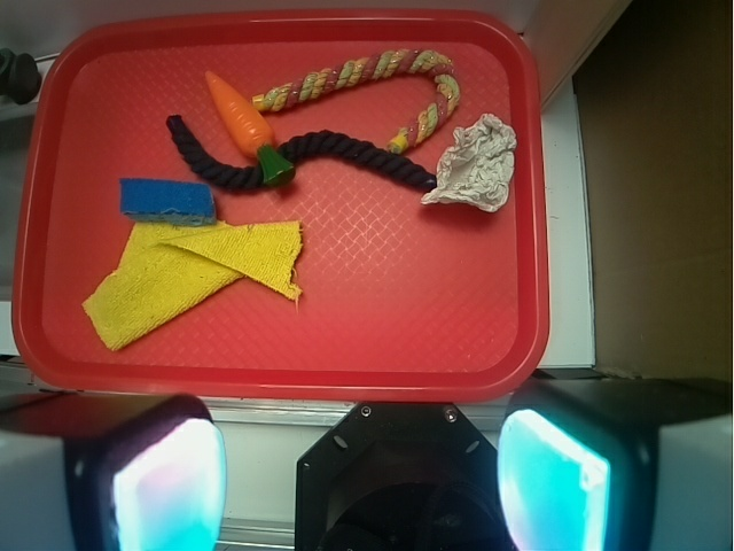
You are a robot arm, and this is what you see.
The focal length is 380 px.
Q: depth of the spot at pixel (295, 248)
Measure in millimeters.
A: 289
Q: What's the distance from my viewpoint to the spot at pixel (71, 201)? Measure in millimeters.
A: 305
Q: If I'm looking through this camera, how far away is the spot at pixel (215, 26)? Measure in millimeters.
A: 304
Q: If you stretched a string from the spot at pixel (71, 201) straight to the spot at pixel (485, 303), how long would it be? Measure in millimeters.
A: 350
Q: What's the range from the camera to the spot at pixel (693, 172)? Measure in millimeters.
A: 184
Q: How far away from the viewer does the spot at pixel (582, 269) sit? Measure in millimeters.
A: 290
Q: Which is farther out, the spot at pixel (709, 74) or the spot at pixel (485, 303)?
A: spot at pixel (485, 303)
